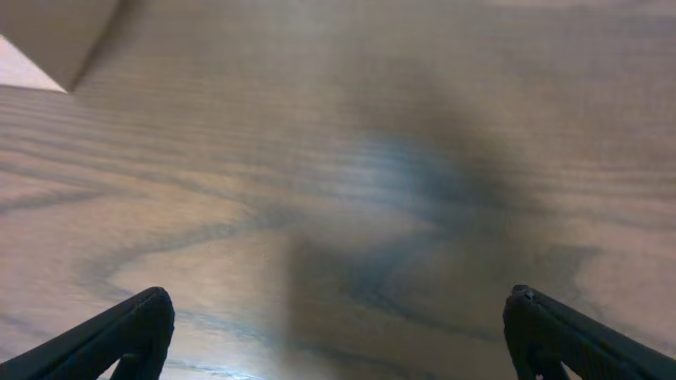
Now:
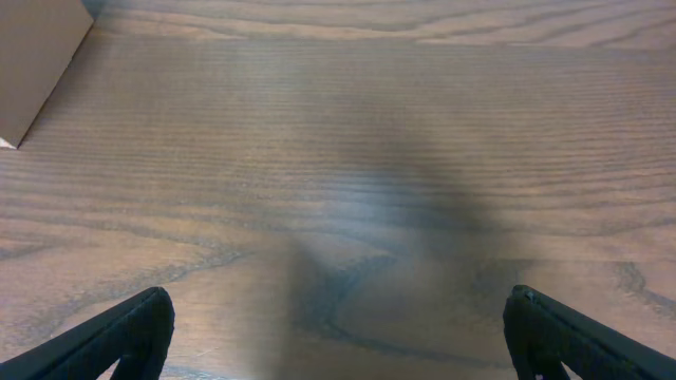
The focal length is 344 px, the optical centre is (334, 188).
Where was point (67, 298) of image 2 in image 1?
[119, 245]
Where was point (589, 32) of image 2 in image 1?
out of view
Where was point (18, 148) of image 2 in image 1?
[70, 93]
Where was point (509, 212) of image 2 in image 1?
[574, 196]
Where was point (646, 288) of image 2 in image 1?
out of view
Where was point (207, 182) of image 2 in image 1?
[256, 140]
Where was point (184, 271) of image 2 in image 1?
[232, 229]
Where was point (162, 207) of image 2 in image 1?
[210, 163]
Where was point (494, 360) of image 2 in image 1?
hidden
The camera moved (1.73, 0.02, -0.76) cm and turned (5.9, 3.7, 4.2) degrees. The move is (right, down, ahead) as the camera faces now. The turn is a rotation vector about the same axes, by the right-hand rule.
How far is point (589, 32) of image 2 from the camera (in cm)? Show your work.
Same point in image 1: out of view, so can't triangulate
Estimated depth: about 28.5 cm
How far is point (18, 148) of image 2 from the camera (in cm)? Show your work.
Same point in image 1: (70, 93)
Lens distortion: small
Without the rotation = (70, 93) rotated by (-5.9, -3.7, -4.2) degrees = (34, 147)
Shift in x = 34 - 18 = 16 px
Pixels from centre = 34 - 334 = -300 px
Depth = (focal length * move right - pixels from centre * move ahead) / shift = (344 * 1.73 - (-300) * (-0.76)) / 16 = (595.12 - 228) / 16 = 367.12 / 16 = 22.9 cm
